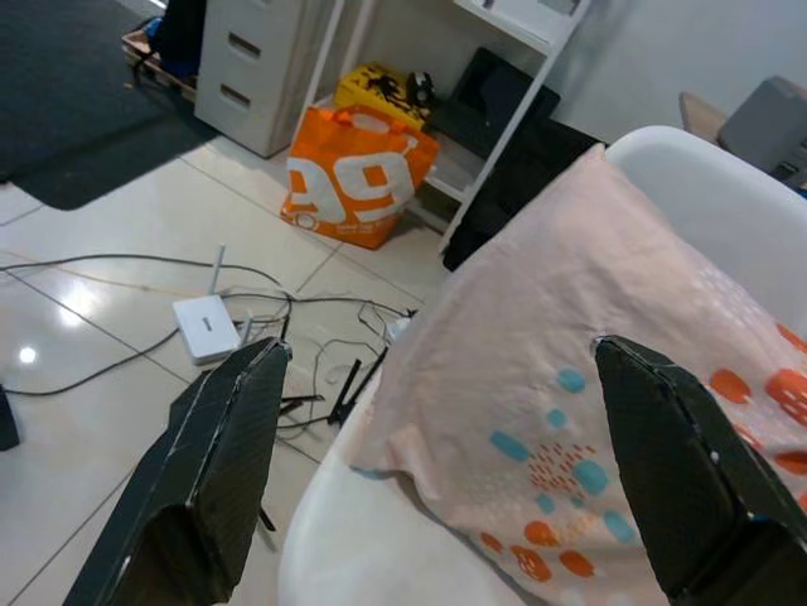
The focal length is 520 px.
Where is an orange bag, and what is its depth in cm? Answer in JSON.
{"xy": [357, 164], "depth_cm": 128.7}
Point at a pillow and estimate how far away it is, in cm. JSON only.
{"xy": [488, 407], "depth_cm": 48.1}
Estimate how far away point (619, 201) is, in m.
0.427
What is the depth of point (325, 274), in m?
1.324
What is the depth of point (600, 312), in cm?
42.7
